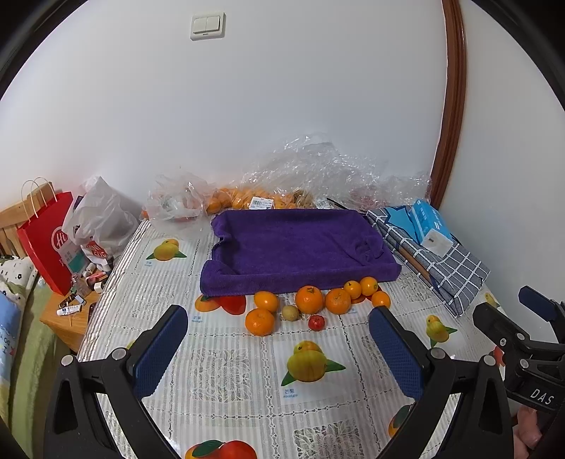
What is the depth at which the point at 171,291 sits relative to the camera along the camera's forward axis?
1.098 ft

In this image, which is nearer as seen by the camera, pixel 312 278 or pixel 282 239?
pixel 312 278

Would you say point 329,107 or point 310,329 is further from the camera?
point 329,107

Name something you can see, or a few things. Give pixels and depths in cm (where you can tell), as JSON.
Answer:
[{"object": "small red fruit", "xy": [317, 322], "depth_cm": 29.2}, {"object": "red paper bag", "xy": [46, 240]}, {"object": "white lace-patterned cloth", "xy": [226, 367]}, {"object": "purple towel", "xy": [300, 244], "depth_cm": 45.5}, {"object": "small yellowish-brown round fruit", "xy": [290, 313], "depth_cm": 30.4}]

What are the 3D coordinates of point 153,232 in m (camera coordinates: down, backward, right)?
(-0.031, -0.459, -0.302)

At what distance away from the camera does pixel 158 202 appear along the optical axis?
387mm

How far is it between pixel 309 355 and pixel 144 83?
73.0 centimetres

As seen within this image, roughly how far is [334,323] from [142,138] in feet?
2.191

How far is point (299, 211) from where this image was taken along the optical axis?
1.669 feet

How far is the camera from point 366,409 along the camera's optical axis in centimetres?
19.9

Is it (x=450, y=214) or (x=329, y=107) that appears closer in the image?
(x=329, y=107)

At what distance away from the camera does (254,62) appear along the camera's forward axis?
41.0cm

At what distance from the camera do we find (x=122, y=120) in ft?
1.414

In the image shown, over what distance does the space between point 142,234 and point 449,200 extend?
990mm

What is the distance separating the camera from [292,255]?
0.424m

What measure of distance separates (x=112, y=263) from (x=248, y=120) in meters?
0.553

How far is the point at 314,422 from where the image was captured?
19.0 centimetres

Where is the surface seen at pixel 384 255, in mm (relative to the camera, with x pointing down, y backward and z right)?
(21, -412, 216)
